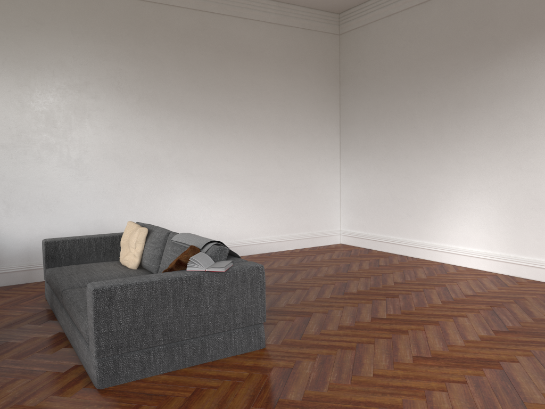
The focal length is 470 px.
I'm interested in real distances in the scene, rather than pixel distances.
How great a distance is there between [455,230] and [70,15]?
575 centimetres

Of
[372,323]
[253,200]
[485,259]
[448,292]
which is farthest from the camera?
[253,200]

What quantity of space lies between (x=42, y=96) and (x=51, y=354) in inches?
141

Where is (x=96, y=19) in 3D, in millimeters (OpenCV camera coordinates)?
(-2269, -2512, 6087)

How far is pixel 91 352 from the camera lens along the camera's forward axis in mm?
3069

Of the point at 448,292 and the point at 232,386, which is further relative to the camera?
the point at 448,292

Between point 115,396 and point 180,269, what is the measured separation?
3.00 feet

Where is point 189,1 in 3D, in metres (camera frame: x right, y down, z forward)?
(-1.17, -3.03, 6.70)

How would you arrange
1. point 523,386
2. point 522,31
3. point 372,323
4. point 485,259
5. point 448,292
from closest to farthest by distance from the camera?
point 523,386 < point 372,323 < point 448,292 < point 522,31 < point 485,259

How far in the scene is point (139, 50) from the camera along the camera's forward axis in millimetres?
6404

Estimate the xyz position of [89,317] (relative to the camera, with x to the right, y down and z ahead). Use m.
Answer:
(-1.17, 0.65, 3.00)

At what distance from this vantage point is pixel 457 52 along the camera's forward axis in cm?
625

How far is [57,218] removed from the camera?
6009 millimetres

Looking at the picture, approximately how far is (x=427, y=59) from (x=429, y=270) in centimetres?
296

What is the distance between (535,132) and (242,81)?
4090 mm

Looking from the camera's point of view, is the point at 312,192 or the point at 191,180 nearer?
the point at 191,180

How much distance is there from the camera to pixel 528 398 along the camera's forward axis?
2749 mm

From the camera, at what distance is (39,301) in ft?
16.5

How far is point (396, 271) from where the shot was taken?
6.15 m

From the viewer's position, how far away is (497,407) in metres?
2.64

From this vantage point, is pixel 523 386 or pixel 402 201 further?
pixel 402 201

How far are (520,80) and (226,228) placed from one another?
4.41m

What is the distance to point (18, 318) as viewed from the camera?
444 centimetres
